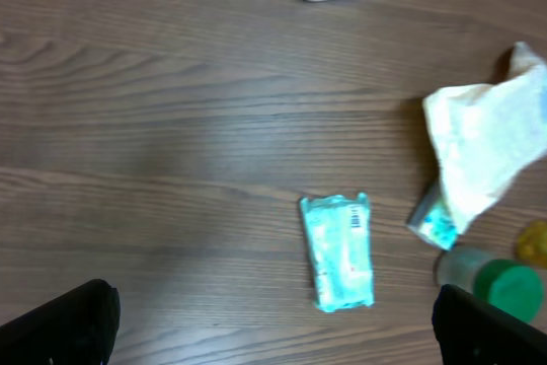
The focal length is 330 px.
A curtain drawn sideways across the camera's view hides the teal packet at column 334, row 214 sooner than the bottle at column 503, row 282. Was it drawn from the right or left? left
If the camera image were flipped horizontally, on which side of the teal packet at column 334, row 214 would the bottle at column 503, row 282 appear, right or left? left
